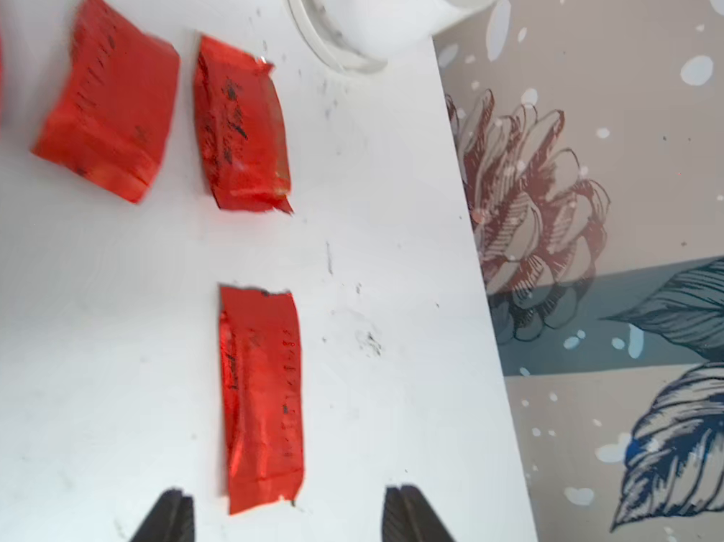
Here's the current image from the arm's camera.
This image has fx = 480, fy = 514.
> How far is the lone red foil sachet located at (260, 400) displaced sideways from the gripper fingers?
left: 1.8 centimeters
> Along the gripper's forward direction, how far do the fingertips have left to the lone red foil sachet located at (260, 400)?
12.9 centimeters
